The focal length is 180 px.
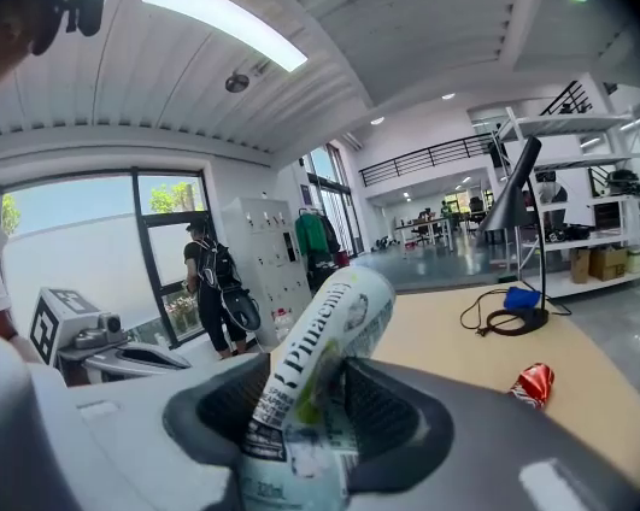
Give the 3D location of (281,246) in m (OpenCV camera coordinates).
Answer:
(-0.497, -0.120, 2.326)

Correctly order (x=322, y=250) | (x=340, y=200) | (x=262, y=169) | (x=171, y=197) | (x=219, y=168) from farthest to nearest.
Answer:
(x=340, y=200) → (x=322, y=250) → (x=262, y=169) → (x=219, y=168) → (x=171, y=197)

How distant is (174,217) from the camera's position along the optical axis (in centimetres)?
183.8

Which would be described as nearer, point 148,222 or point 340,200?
point 148,222

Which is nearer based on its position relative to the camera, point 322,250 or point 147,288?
point 147,288

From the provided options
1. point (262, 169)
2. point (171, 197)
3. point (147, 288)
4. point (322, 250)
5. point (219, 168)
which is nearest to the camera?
point (147, 288)

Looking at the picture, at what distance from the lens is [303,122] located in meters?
2.234

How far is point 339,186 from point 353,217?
909 millimetres

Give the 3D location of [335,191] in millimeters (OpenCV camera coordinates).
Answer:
(414, -1665, 4612)

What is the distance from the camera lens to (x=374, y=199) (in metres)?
5.024

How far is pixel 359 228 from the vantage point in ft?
16.016

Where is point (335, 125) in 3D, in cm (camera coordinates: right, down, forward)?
(22.9, -172.9, 218.2)

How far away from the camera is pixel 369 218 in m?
4.918

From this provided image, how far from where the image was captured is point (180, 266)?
6.004 feet

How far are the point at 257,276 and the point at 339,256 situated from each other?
2.303 m

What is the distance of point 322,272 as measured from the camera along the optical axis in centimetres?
337.1

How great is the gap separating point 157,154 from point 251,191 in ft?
4.417

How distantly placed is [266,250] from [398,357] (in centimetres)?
189.3

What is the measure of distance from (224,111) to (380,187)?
14.398ft

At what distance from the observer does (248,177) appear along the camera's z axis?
100.00 inches

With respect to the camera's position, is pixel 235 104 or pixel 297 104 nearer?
pixel 235 104

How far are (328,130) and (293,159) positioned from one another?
764 millimetres

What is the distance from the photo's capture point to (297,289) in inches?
96.95
